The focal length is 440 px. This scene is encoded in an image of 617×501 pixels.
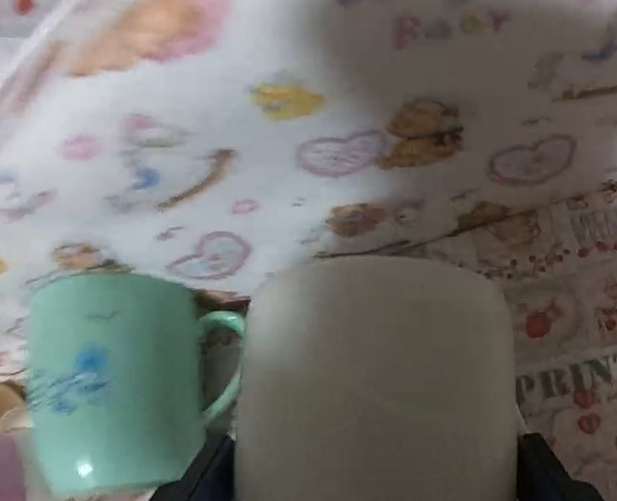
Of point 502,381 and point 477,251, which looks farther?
point 477,251

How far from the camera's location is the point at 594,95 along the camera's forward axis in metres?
0.108

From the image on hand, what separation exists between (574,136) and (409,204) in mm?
68

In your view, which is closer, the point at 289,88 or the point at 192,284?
the point at 289,88

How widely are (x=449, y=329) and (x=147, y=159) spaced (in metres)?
0.094

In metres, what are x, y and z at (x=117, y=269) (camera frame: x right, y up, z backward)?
(-0.080, -0.005, -0.170)

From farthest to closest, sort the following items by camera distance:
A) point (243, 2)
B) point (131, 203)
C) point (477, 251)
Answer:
point (477, 251)
point (131, 203)
point (243, 2)

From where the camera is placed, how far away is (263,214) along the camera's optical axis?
15.9 centimetres

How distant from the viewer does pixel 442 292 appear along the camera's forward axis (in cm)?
9.7

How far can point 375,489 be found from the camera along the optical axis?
0.079m

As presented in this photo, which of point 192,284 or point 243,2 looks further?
point 192,284

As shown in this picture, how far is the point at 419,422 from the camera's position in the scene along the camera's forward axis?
84 millimetres

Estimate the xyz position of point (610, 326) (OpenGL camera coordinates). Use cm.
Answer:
(11.8, -2.6, -14.0)

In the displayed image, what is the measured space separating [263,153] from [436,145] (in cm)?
5.4

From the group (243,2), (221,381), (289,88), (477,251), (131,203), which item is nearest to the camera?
(243,2)

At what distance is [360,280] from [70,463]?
139 millimetres

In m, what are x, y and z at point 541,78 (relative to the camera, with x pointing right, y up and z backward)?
(0.062, 0.051, -0.104)

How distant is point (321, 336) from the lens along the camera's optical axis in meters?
0.094

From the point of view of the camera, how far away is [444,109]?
0.117 metres

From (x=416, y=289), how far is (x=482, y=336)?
0.020 metres

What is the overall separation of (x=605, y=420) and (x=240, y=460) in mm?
132

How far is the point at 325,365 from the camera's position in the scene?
0.298 feet

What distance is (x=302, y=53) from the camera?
0.309 feet
